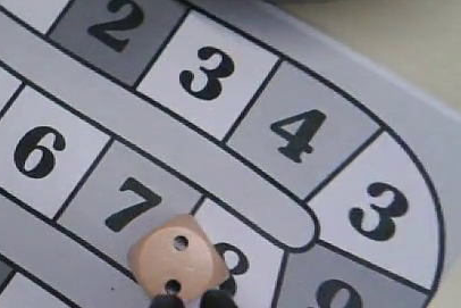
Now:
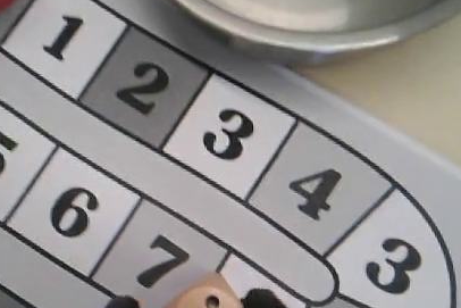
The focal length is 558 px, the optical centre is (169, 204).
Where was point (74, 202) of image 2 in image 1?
[40, 142]
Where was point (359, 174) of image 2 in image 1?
[345, 115]
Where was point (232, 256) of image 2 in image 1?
[207, 200]
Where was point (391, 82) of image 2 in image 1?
[380, 19]
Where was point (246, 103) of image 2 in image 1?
[227, 41]
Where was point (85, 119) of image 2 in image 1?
[54, 56]
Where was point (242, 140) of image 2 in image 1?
[221, 79]
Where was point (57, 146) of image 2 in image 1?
[23, 83]
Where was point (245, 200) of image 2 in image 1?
[223, 142]
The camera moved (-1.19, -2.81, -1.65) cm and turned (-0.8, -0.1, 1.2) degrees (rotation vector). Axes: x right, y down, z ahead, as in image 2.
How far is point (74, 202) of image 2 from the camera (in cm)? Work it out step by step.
In image 1: (40, 142)
Lens distortion: small
Without the rotation = (40, 142) rotated by (0.8, 0.1, -1.2) degrees = (39, 137)
Disparity in y = 137 − 202 = -65 px
Pixels from centre = 137 − 204 = -67 px
Depth = (focal length × move down − pixels from centre × move ahead) ÷ disparity = (558 × (-2.81) − (-67) × (-1.65)) ÷ (-65) = (-1567.98 − 110.55) ÷ (-65) = -1678.53 ÷ (-65) = 25.8 cm
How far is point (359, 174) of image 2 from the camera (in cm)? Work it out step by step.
In image 1: (345, 115)
Lens distortion: small
Without the rotation = (345, 115) rotated by (0.8, 0.1, -1.2) degrees = (345, 103)
Disparity in y = 103 − 174 = -71 px
Pixels from centre = 103 − 204 = -101 px
Depth = (focal length × move down − pixels from centre × move ahead) ÷ disparity = (558 × (-2.81) − (-101) × (-1.65)) ÷ (-71) = (-1567.98 − 166.65) ÷ (-71) = -1734.63 ÷ (-71) = 24.4 cm
